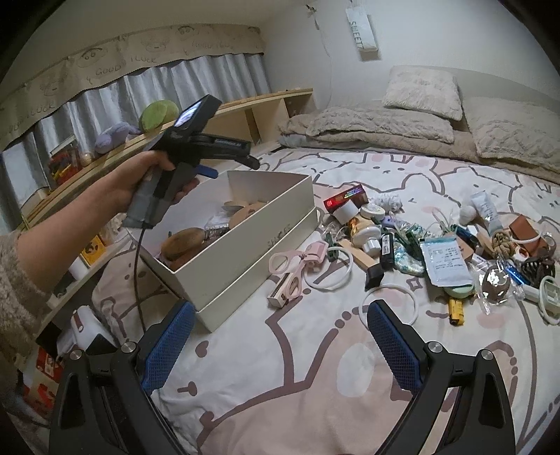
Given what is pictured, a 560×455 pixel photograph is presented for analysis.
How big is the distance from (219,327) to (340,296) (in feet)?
0.587

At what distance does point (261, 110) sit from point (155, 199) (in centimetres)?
113.0

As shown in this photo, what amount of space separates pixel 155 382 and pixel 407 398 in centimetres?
21.9

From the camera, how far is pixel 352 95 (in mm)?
1050

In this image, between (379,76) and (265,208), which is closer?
(265,208)

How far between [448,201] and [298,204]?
357mm

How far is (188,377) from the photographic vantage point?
0.225 meters

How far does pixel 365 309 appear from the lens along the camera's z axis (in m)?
0.258

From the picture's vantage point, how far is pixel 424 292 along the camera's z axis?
247 millimetres

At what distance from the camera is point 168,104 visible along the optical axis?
0.562m

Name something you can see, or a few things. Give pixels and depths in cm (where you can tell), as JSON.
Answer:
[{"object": "white shoebox", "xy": [252, 242], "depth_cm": 31.2}, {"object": "wooden shelf", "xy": [245, 112]}, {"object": "red box", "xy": [345, 200], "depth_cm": 40.7}, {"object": "cartoon-animal sheet", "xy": [315, 368], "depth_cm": 21.0}]

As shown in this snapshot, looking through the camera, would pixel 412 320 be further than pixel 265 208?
No

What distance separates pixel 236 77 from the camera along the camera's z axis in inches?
40.99

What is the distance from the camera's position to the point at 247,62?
1068 mm

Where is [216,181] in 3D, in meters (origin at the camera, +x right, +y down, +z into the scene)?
(-0.167, -0.154, 0.524)

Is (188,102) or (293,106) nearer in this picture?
(188,102)

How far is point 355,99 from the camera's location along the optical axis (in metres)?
1.059

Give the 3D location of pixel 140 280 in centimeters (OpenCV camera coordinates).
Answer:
(-31.5, 8.8, 40.5)
